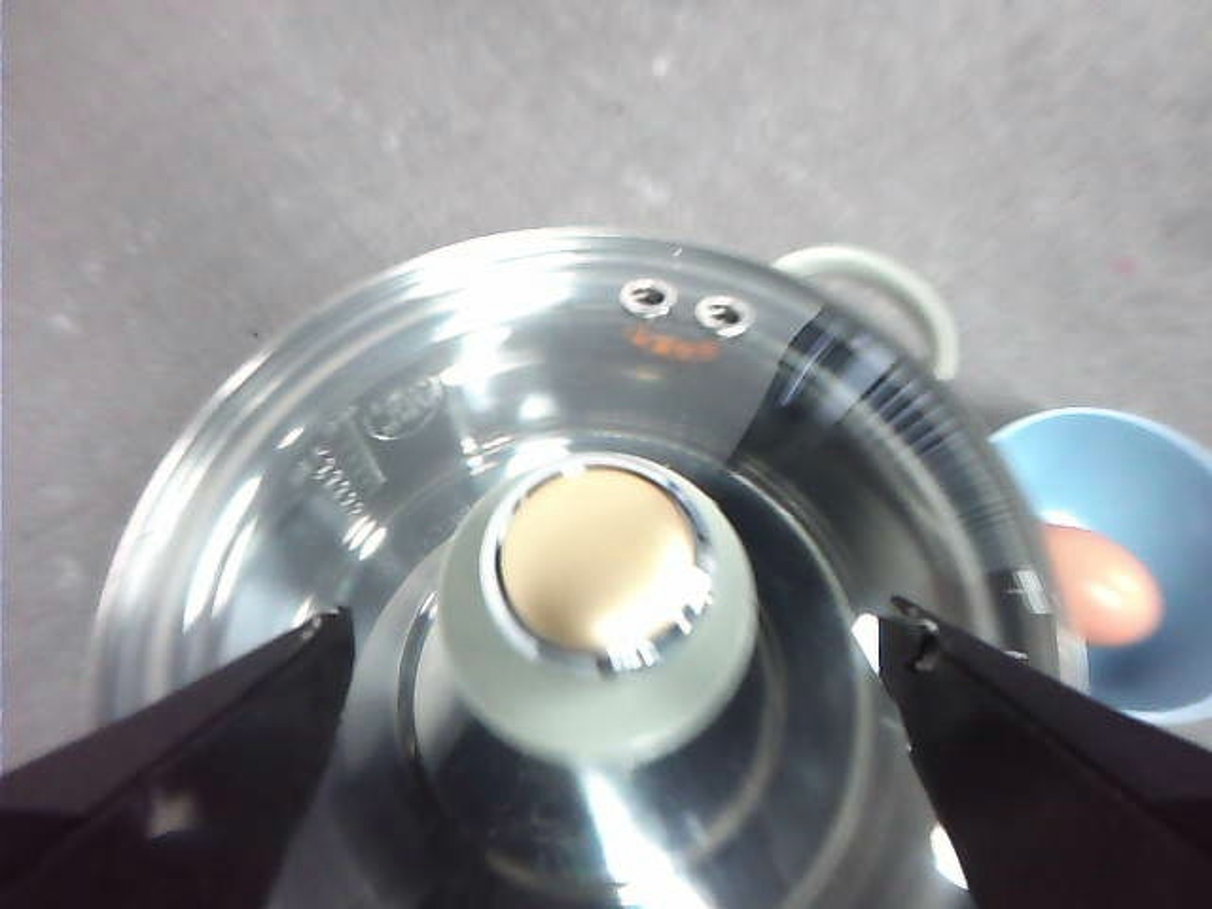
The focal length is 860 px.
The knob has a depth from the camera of 164 millimeters.
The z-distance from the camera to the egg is 327 millimeters.
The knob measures 38 millimeters across.
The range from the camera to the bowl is 340 millimeters.
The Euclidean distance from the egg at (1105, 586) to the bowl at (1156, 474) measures 52 millimeters.
